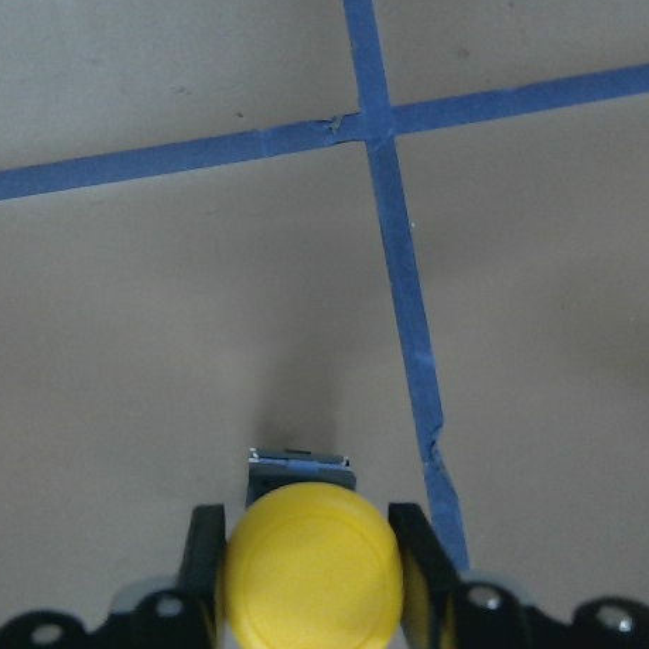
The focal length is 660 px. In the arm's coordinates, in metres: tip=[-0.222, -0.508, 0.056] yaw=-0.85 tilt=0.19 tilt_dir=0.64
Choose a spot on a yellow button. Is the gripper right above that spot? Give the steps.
Yellow button: pixel (313, 570)
Where the gripper would land: (305, 546)
Gap right in the picture: about 0.000 m
Gap up in the picture: about -0.001 m
Picture right, in the arm's axes = (cos(yaw), sin(yaw)) = (cos(-0.85), sin(-0.85)) = (0.660, -0.751)
Picture up, in the arm's axes = (-sin(yaw), cos(yaw)) = (0.751, 0.660)
Move = gap right * picture right + gap up * picture up = 0.000 * (0.660, -0.751) + (-0.001) * (0.751, 0.660) = (-0.001, -0.001) m
Target = tip + move = (-0.222, -0.508) + (-0.001, -0.001) = (-0.223, -0.509) m
Distance to move = sqrt((-0.001)^2 + (-0.001)^2) = 0.001 m
Lined up (within 0.02 m)? 0.001 < 0.02, so yes
